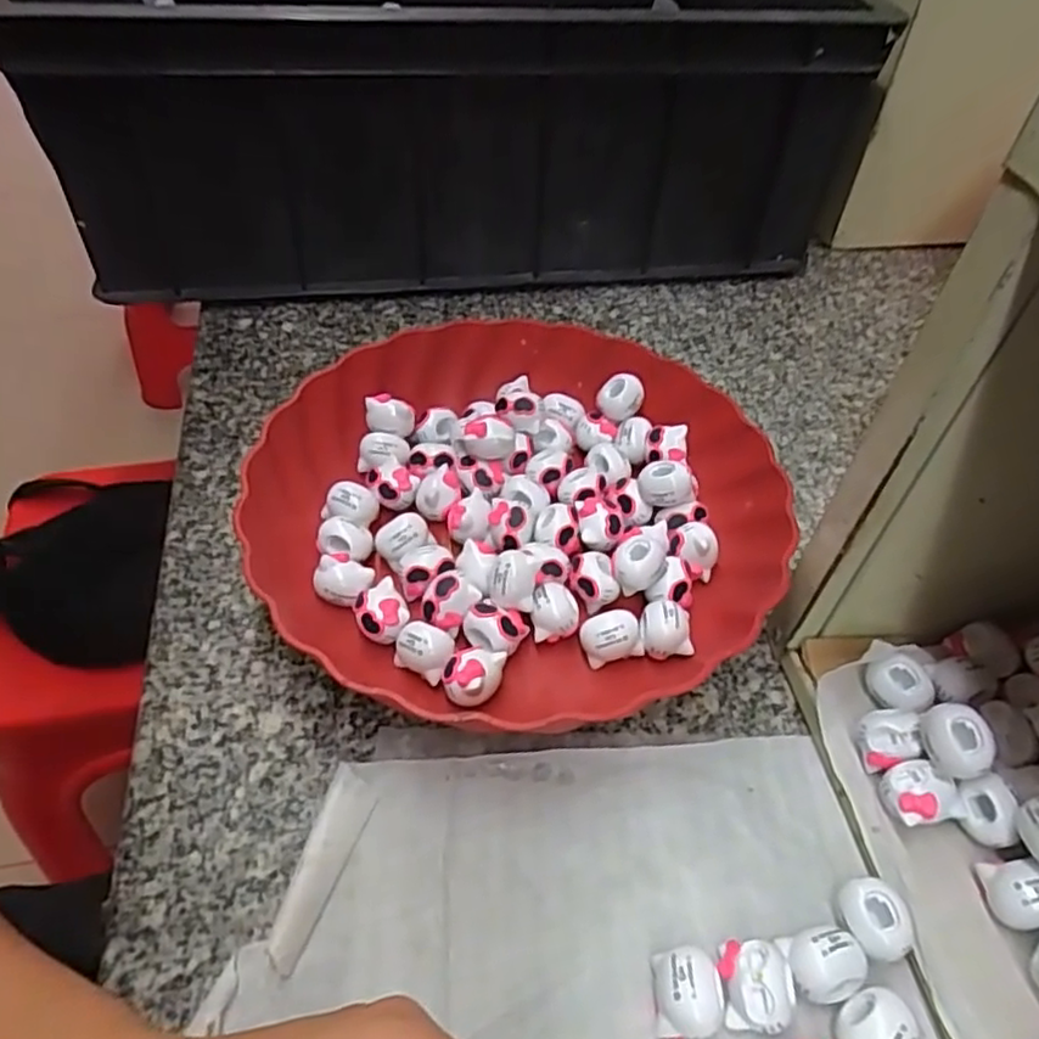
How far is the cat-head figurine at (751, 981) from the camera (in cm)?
24.8
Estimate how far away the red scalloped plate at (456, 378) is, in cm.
37.1
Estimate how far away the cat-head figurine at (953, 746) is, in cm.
27.7
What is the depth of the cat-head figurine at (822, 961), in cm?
25.2
